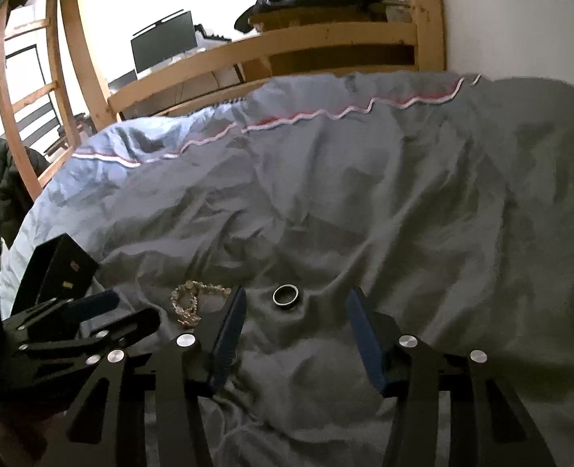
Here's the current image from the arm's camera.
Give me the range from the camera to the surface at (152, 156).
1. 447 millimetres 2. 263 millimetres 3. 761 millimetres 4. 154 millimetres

1

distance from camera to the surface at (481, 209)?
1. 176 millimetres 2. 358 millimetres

1

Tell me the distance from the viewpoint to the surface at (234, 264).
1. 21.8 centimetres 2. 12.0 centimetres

1

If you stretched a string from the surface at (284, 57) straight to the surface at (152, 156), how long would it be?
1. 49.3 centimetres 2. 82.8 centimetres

1

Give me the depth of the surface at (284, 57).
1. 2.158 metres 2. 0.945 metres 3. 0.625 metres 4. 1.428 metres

3

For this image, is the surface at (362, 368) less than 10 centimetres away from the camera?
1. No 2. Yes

1

